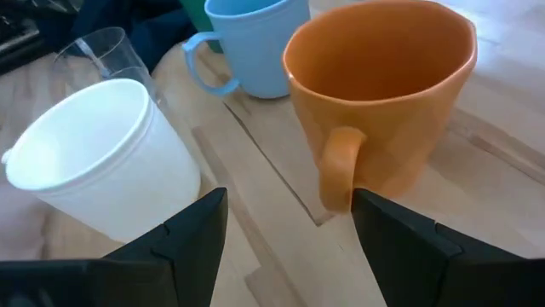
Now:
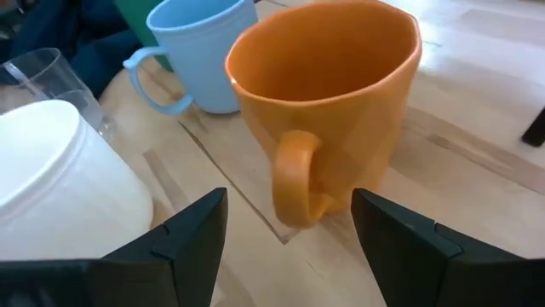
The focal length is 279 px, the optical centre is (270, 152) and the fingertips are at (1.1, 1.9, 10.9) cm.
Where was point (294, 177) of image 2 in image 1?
[341, 171]
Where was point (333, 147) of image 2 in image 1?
[376, 143]
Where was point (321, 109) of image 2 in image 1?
[371, 110]
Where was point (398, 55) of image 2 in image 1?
[452, 62]
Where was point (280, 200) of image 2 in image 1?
[326, 189]
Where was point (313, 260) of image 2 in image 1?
[344, 243]
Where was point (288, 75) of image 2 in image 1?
[338, 70]
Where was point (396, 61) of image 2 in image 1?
[448, 69]
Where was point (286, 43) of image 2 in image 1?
[340, 39]
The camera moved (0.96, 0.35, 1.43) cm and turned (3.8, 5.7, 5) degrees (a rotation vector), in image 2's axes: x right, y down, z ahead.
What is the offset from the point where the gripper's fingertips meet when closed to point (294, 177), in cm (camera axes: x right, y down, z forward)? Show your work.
In image 1: (341, 171)
Lens distortion: small
With the camera's turn undone = (341, 171) rotated by (-3.8, -5.7, -5) degrees = (315, 184)
Disparity in x = 315 - 294 = 21 px
Pixels from centre = 315 - 270 = 45 px
Depth = (focal length * move right - pixels from centre * move ahead) / disparity = (279 * 0.96 - 45 * 1.43) / 21 = (267.84 - 64.35) / 21 = 203.49 / 21 = 9.7 cm
Right of the camera = (x - centre x) * depth / focal length = (294 - 270) * 9.7 / 279 = 0.8 cm
Down from the camera = (y - centre y) * depth / focal length = (177 - 152) * 9.7 / 279 = 0.9 cm
Offset = (right, down, depth) - fingertips = (0.8, 0.9, 9.7) - (1.1, 1.9, 10.9) = (-0.3, -1.0, -1.2) cm
Between the fingers? maybe
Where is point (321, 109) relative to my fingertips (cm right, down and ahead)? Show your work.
In image 1: (371, 110)
Lens distortion: small
With the camera's turn undone = (371, 110) rotated by (-3.8, -5.7, -5) degrees = (337, 123)
Disparity in x = 337 - 321 = 16 px
Pixels from centre = 337 - 270 = 67 px
Depth = (focal length * move right - pixels from centre * move ahead) / disparity = (279 * 0.96 - 67 * 1.43) / 16 = (267.84 - 95.81) / 16 = 172.03 / 16 = 10.8 cm
Right of the camera = (x - centre x) * depth / focal length = (321 - 270) * 10.8 / 279 = 2.0 cm
Down from the camera = (y - centre y) * depth / focal length = (109 - 152) * 10.8 / 279 = -1.7 cm
Offset = (right, down, depth) - fingertips = (2.0, -1.7, 10.8) - (1.1, 1.9, 10.9) = (0.9, -3.6, -0.1) cm
Between the fingers? no
